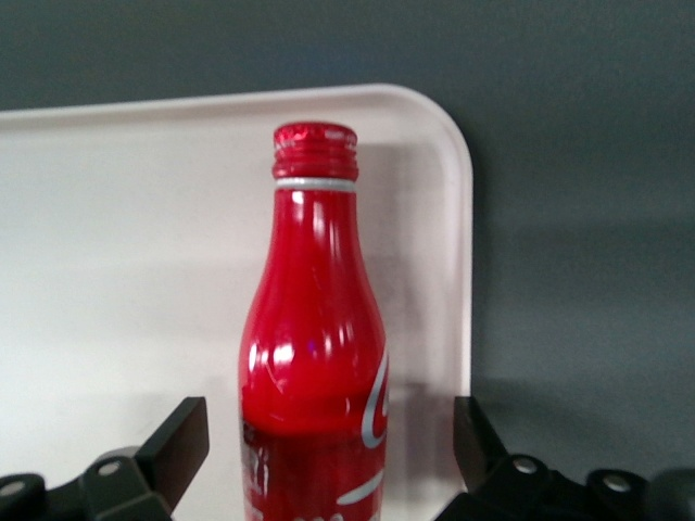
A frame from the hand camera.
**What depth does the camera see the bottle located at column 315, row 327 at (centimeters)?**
Roughly 13.0 centimeters.

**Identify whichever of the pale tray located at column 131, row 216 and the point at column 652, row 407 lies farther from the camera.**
The pale tray located at column 131, row 216.

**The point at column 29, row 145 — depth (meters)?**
Roughly 0.192 meters.

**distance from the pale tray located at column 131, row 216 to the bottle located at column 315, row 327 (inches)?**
Roughly 4.4 inches.

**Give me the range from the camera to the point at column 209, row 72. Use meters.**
Roughly 0.177 meters.

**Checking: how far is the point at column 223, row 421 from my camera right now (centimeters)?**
Roughly 18.5 centimeters.

